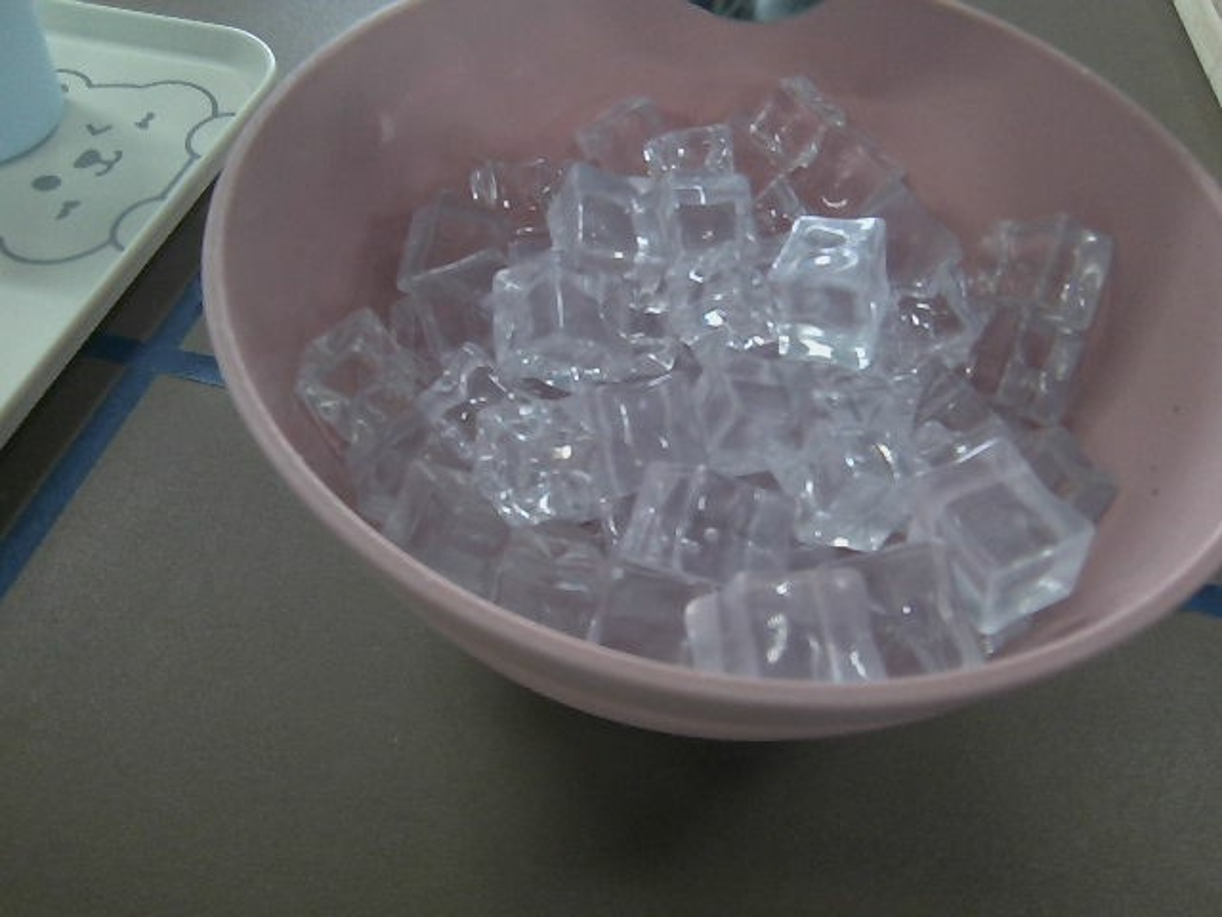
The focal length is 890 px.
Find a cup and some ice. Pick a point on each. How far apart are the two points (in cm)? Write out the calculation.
Cup: at (31, 96), depth ≈ 30.4 cm
Ice: at (701, 526), depth ≈ 16.3 cm
Offset in the image plane ≈ 25.6 cm
Depth offset = 30.4 - 16.3 = 14.1 cm
Total distance = √(offset in the image plane² + depth offset²) = √(25.6² + 14.1²) = 29.2 cm
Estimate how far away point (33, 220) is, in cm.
29.3
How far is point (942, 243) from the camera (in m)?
0.220
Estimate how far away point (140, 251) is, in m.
0.272
